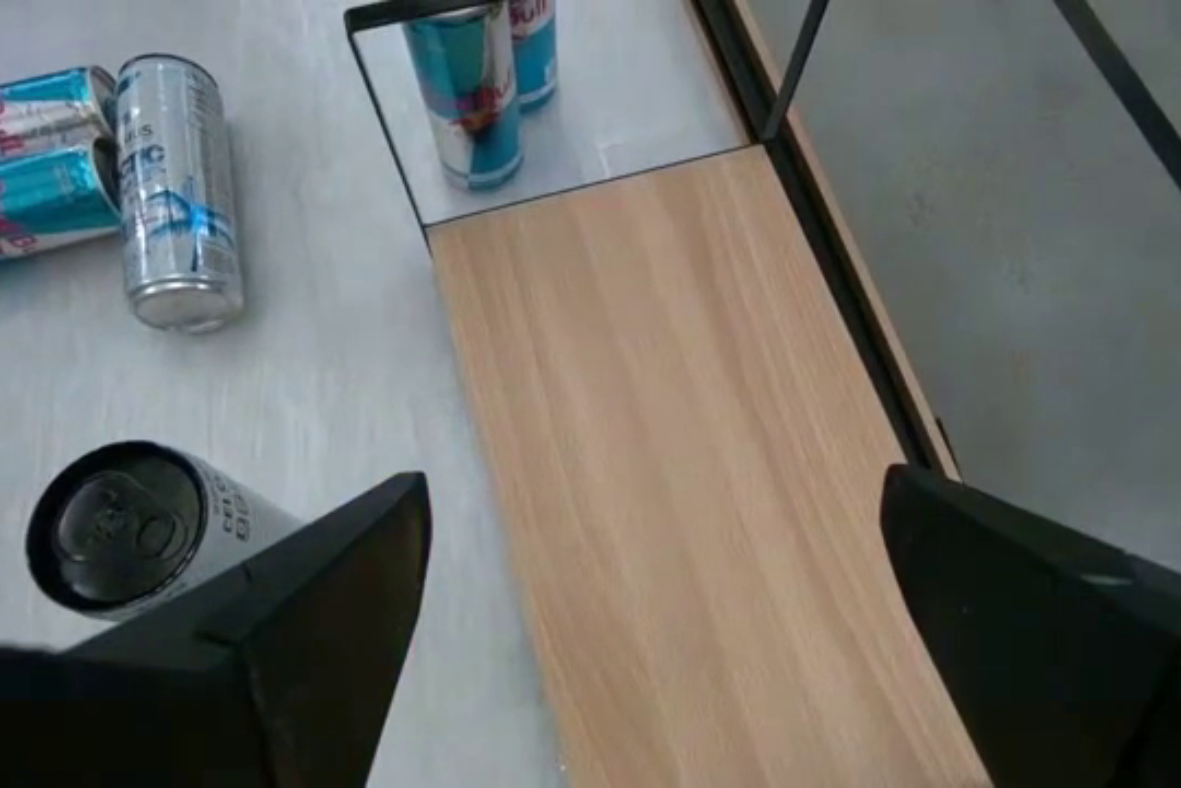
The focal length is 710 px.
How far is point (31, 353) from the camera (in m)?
0.412
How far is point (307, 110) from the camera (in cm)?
47.2
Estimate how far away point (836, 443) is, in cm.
34.5
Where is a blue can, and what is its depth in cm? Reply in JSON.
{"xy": [5, 211], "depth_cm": 38.2}
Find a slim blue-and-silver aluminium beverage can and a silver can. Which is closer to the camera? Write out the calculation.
Slim blue-and-silver aluminium beverage can: at (462, 40), depth ≈ 33.6 cm
Silver can: at (184, 287), depth ≈ 37.0 cm
Compare the depths: 33.6 < 37.0
Closer: slim blue-and-silver aluminium beverage can
